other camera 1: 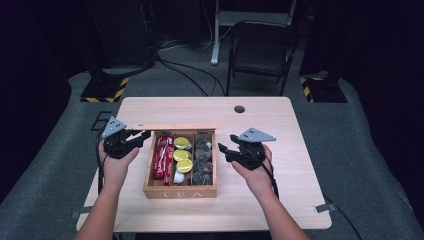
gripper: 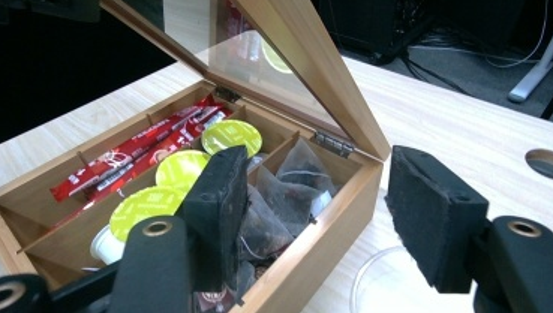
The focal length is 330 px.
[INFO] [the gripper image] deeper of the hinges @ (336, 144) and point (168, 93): point (168, 93)
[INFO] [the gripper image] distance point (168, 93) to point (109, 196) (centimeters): 27.9
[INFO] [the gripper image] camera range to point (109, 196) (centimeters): 25.4
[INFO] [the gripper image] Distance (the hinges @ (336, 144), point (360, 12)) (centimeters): 158.5
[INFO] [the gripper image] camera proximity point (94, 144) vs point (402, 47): point (94, 144)
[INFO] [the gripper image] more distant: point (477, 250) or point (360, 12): point (360, 12)
